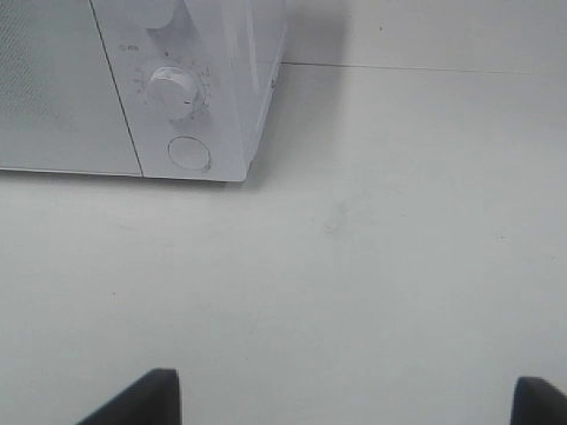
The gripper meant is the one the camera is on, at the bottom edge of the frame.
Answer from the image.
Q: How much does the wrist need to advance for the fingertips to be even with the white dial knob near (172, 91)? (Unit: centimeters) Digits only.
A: 36.4
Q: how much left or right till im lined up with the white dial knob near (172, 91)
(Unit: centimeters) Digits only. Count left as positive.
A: 12.8
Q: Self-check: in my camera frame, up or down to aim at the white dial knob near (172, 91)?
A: up
